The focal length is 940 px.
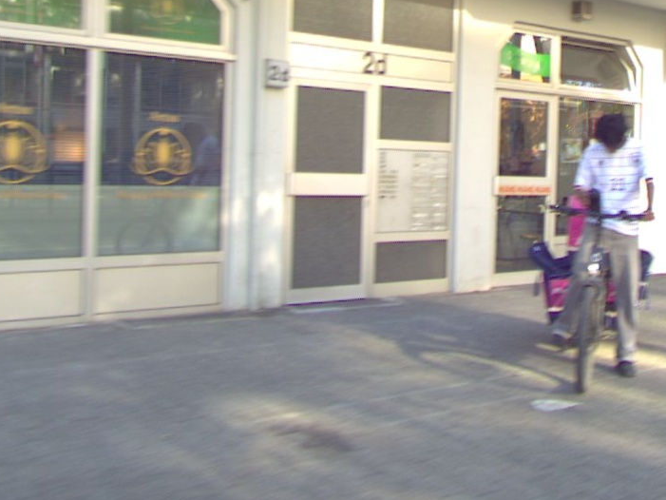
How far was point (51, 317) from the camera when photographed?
7734 millimetres

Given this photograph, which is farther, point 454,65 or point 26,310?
point 454,65

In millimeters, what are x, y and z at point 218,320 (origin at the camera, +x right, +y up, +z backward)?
(-911, -540, -7831)

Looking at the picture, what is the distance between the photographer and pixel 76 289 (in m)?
7.83

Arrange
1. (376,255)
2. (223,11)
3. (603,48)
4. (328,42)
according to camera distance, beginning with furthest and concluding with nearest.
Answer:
(603,48) > (376,255) > (328,42) > (223,11)

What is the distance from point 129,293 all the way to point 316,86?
254cm

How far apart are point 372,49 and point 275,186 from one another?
1748 millimetres

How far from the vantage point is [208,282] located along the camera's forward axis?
27.8 feet

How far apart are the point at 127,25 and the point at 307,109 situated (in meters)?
1.83

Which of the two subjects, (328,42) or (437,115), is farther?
(437,115)

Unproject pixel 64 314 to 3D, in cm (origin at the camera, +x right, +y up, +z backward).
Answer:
(-212, -48, -779)

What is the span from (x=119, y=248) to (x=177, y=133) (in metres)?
1.05

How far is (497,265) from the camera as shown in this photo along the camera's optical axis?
412 inches

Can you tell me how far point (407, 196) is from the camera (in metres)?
9.65

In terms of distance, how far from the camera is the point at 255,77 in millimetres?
8464

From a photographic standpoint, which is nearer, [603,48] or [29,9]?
[29,9]

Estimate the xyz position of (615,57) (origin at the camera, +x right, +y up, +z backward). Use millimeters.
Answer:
(4078, 2672, -13182)

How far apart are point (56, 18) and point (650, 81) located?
7.55 metres

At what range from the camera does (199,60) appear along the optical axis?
8.27 m

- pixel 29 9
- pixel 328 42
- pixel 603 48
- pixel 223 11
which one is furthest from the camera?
pixel 603 48

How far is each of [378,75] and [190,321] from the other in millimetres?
3130

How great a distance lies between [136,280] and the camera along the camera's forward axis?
318 inches

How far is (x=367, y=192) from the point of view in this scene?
9319mm
